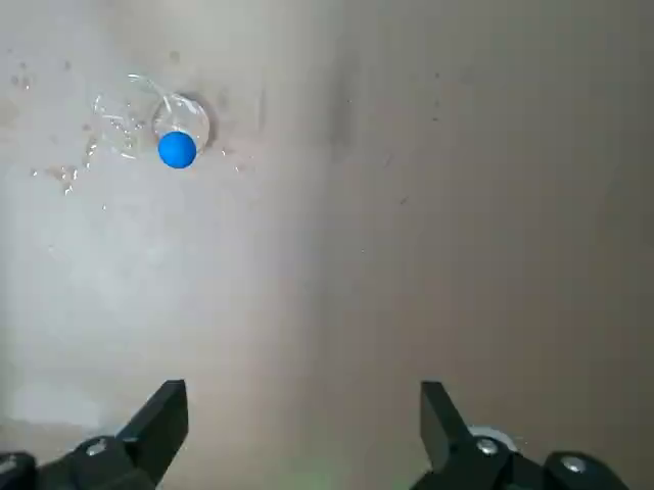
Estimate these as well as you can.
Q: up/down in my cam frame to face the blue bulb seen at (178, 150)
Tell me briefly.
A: Head up to aim at the blue bulb seen at (178, 150).
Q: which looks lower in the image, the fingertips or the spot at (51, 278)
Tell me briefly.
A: The fingertips are lower in the image.
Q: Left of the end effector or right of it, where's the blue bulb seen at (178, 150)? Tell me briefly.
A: The answer is left.
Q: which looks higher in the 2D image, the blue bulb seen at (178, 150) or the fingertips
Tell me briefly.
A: The blue bulb seen at (178, 150) is higher in the 2D image.
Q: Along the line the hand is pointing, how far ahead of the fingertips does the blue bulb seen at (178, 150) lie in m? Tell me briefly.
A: Estimated 0.220 meters.
